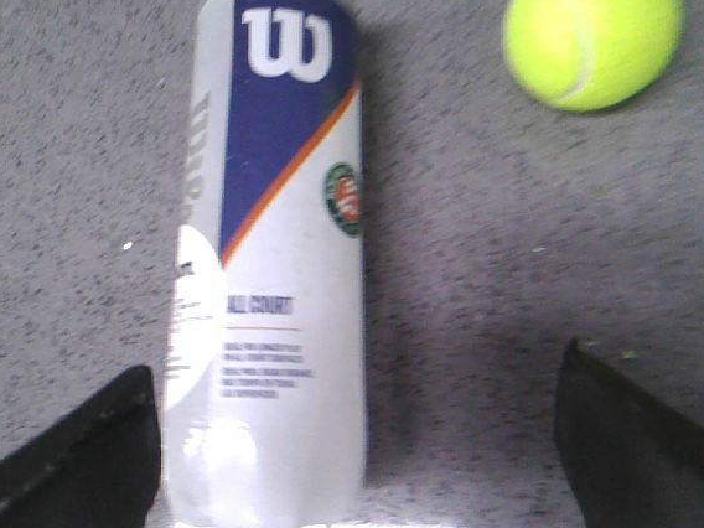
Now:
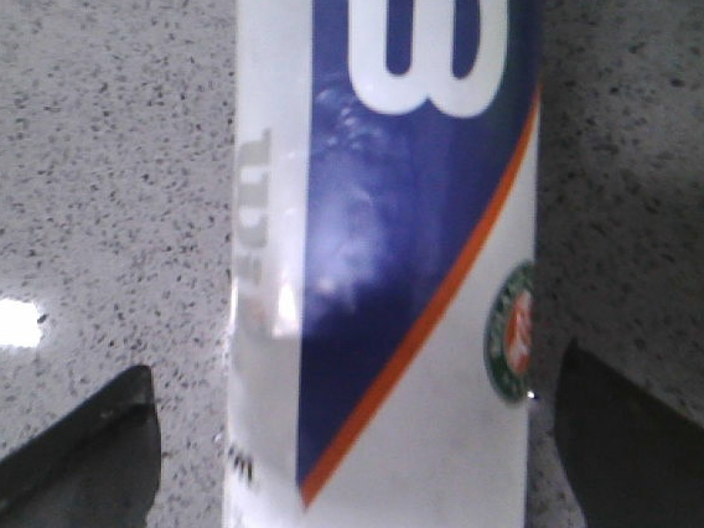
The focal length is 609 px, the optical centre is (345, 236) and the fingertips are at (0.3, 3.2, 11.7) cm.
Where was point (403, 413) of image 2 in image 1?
[276, 215]
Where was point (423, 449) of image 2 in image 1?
[287, 234]
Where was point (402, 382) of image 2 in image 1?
[275, 199]
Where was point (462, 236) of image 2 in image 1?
[308, 133]
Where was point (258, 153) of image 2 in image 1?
[202, 105]
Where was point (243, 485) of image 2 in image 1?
[185, 277]
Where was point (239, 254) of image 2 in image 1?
[189, 164]
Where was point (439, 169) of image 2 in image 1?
[294, 102]
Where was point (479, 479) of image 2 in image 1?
[322, 258]
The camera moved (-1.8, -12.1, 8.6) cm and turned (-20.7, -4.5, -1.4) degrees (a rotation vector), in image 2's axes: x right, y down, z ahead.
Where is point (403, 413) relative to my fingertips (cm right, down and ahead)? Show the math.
Match in image 1: (276, 215)
Lens distortion: small
Without the rotation = (276, 215) rotated by (20.7, 4.5, 1.4) degrees = (324, -19)
Disparity in y = -19 − 413 = -432 px
Pixels from centre = -19 − 236 = -255 px
Depth = (focal length × move down − pixels from centre × move ahead) ÷ disparity = (609 × (-12.1) − (-255) × 8.6) ÷ (-432) = (-7368.9 − (-2193)) ÷ (-432) = -5175.9 ÷ (-432) = 12.0 cm
Right of the camera = (x − centre x) × depth ÷ focal length = (403 − 345) × 12.0 ÷ 609 = 1.1 cm
Down from the camera = (y − centre y) × depth ÷ focal length = (413 − 236) × 12.0 ÷ 609 = 3.5 cm
Offset = (right, down, depth) − fingertips = (1.1, 3.5, 12.0) − (0.3, 3.2, 11.7) = (0.8, 0.3, 0.3) cm
Would the fingertips close on that exact spot? yes
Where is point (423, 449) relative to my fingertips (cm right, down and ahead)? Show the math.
Match in image 1: (287, 234)
Lens distortion: small
Without the rotation = (287, 234) rotated by (20.7, 4.5, 1.4) degrees = (336, 3)
Disparity in y = 3 − 449 = -446 px
Pixels from centre = 3 − 236 = -233 px
Depth = (focal length × move down − pixels from centre × move ahead) ÷ disparity = (609 × (-12.1) − (-233) × 8.6) ÷ (-446) = (-7368.9 − (-2003.8)) ÷ (-446) = -5365.1 ÷ (-446) = 12.0 cm
Right of the camera = (x − centre x) × depth ÷ focal length = (423 − 345) × 12.0 ÷ 609 = 1.5 cm
Down from the camera = (y − centre y) × depth ÷ focal length = (449 − 236) × 12.0 ÷ 609 = 4.2 cm
Offset = (right, down, depth) − fingertips = (1.5, 4.2, 12.0) − (0.3, 3.2, 11.7) = (1.2, 1.0, 0.3) cm
Would the fingertips close on that exact spot? maybe
